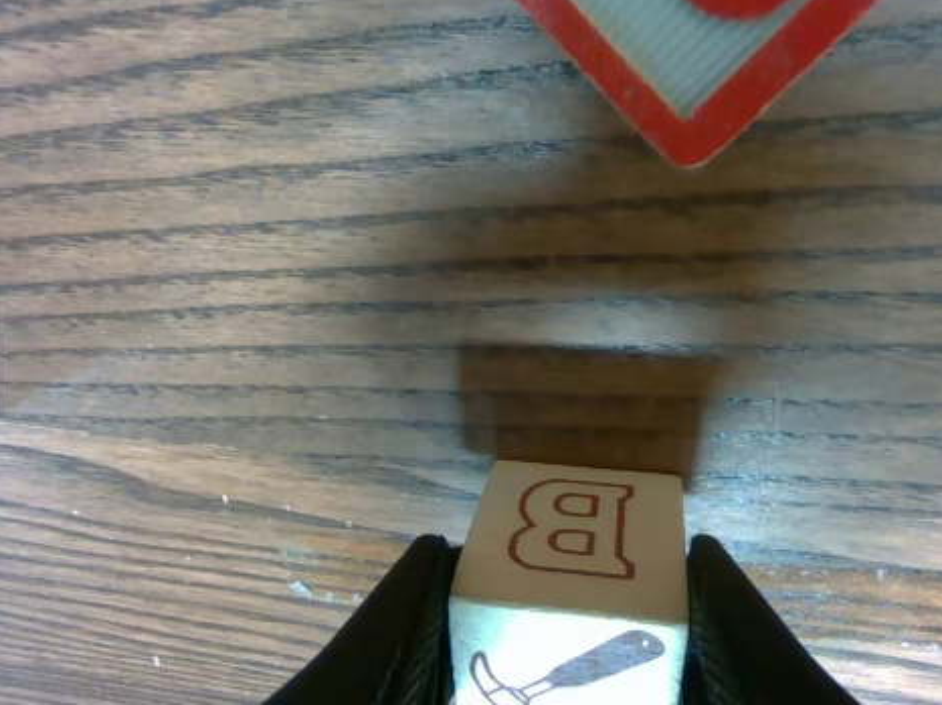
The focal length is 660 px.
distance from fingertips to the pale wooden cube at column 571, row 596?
Roughly 1.7 cm
